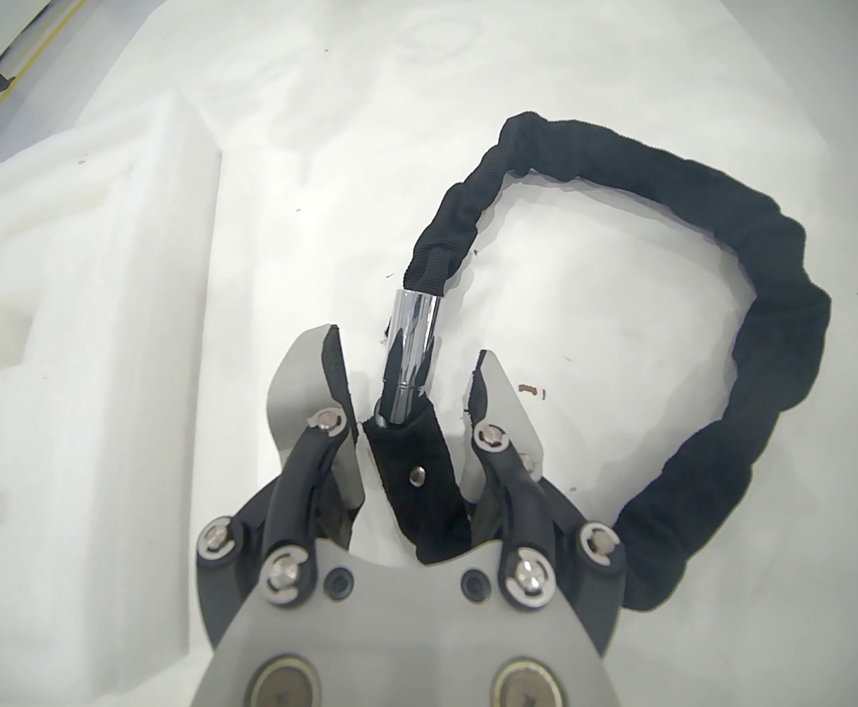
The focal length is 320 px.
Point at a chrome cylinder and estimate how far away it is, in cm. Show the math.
Location: (413, 323)
Opposite edges: (398, 425), (417, 291)
Size in pixels = sqrt((417 - 398)**2 + (425 - 291)**2) = 135 px
Physical size ~ 5.0 cm
Distance from the camera = focal length * physical size / size in pixels = 320 * 5.0 / 135 = 11.9 cm
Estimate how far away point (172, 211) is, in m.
0.17
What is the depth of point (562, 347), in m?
0.15
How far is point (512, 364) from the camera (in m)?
0.15
